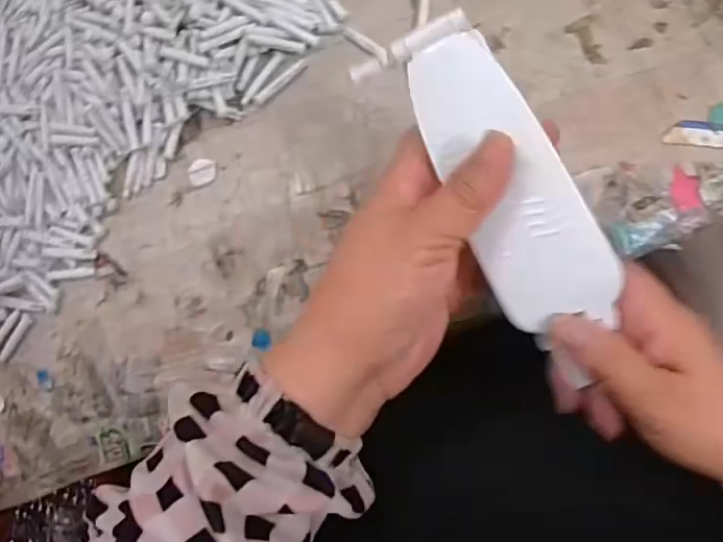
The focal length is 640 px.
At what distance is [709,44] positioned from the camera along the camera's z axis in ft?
1.20

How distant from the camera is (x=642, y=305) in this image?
0.868 feet

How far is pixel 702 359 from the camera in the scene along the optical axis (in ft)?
0.81

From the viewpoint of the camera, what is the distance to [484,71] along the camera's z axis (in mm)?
253

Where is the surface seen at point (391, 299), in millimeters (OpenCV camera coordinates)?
(11, 11, 242)

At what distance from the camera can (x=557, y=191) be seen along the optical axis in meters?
0.26

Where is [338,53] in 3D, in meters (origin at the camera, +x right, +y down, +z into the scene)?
(-0.020, -0.135, 0.390)

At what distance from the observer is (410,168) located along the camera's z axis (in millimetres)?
270

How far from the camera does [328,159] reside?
0.38m

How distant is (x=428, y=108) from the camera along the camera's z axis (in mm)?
264

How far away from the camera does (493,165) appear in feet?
0.80

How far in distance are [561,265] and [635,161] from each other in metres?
0.14

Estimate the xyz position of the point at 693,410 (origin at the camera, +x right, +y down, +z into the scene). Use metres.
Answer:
(0.139, 0.061, 0.243)
